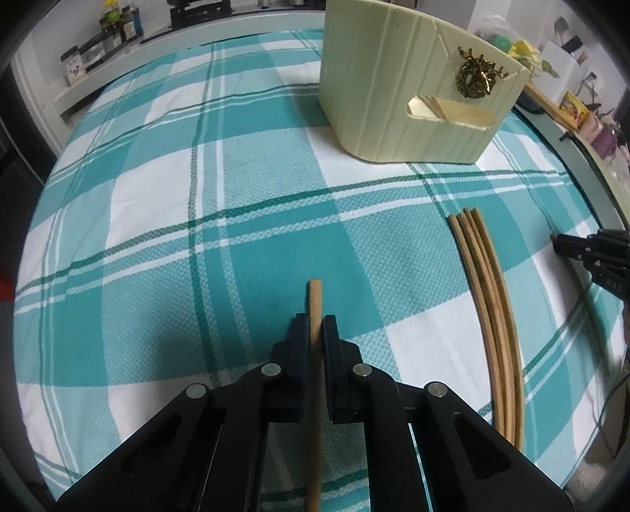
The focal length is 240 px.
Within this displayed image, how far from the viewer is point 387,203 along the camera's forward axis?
0.160m

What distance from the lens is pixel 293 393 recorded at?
7.2 centimetres

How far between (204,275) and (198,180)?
0.256 feet

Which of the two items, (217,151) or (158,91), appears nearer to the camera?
(217,151)

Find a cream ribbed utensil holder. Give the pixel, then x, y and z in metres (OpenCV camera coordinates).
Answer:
(394, 90), at (0.050, -0.106, 0.118)

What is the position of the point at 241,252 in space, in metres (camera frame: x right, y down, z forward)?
(-0.042, -0.005, 0.138)

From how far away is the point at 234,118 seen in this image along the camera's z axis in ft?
0.640

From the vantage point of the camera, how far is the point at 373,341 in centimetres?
12.1

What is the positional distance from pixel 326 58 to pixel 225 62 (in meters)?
0.233

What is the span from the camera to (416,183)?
6.75 inches

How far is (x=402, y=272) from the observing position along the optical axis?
139mm

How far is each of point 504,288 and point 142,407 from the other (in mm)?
246

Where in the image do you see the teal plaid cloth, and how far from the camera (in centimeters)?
(197, 197), 15.4 centimeters

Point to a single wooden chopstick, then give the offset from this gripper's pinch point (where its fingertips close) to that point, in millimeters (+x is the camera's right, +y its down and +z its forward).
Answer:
(315, 295), offset (1, -16, -3)

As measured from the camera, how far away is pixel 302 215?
152mm

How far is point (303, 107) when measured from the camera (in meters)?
0.207

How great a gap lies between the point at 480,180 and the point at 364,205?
135mm

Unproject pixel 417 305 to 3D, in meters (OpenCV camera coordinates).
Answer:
(0.061, 0.026, 0.131)

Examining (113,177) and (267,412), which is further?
(113,177)

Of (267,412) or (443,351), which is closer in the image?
(267,412)
